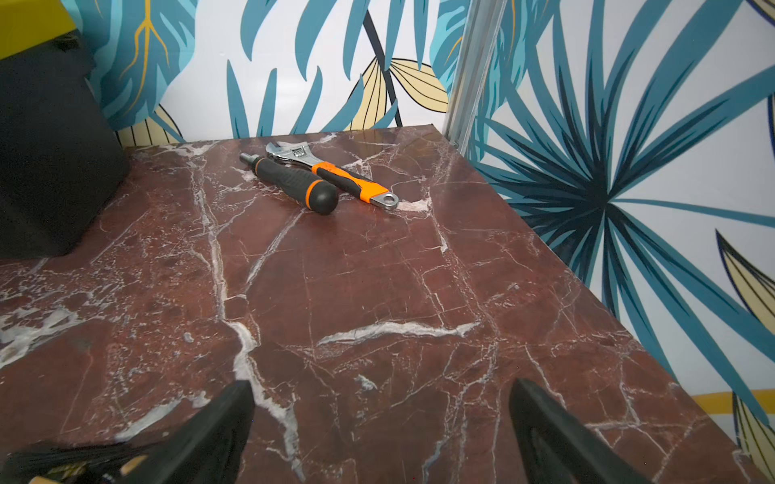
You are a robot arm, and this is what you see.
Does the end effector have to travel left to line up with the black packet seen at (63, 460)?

Yes.

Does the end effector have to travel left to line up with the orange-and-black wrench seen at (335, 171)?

Yes.

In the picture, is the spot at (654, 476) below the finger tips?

Yes.

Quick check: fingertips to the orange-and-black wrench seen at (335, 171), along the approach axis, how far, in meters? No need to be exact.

0.27 m.

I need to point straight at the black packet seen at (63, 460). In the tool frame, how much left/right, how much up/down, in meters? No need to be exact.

0.17 m left and 0.08 m down.

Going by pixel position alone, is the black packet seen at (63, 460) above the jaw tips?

No.

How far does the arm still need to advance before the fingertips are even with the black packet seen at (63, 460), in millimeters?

16 mm.

